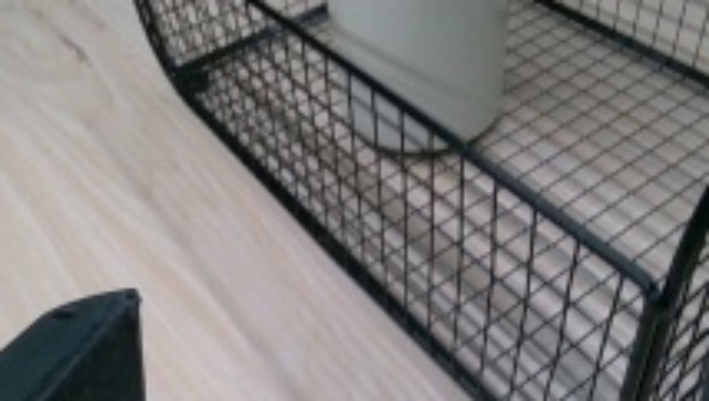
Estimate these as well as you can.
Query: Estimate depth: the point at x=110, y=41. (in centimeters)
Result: 46.7 centimeters
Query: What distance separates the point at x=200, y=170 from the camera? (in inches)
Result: 14.1 inches
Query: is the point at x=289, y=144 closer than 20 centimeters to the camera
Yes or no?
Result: no
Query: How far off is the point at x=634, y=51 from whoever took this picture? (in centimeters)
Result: 39.5 centimeters
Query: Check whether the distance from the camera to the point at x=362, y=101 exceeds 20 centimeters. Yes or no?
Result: yes
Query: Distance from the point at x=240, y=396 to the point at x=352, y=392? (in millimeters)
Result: 41 millimeters
